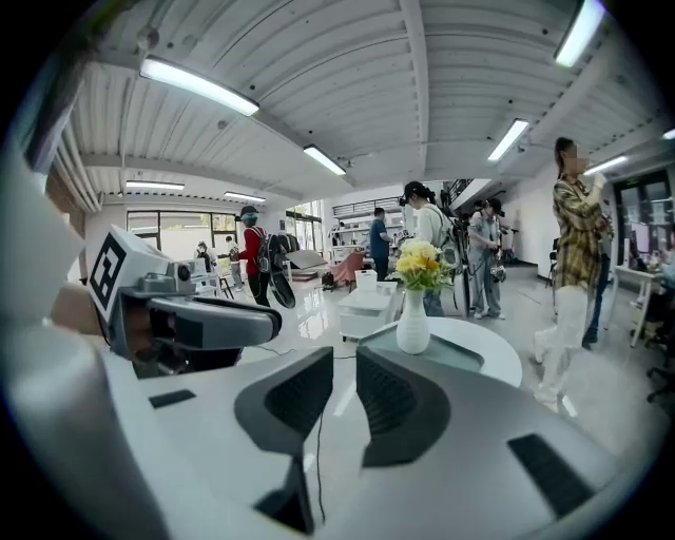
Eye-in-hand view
Which is the far one, the spot at pixel (x=444, y=152) or the spot at pixel (x=352, y=123)?
The spot at pixel (x=444, y=152), by depth.
The spot at pixel (x=385, y=133) or the spot at pixel (x=409, y=225): which one is farther away from the camera?
The spot at pixel (x=409, y=225) is further.
How far back from the lens is the spot at pixel (x=381, y=170)? Roughly is fine.
359 cm or so.
Need the closer of the spot at pixel (x=329, y=136) and the spot at pixel (x=422, y=133) to the camera.
The spot at pixel (x=422, y=133).
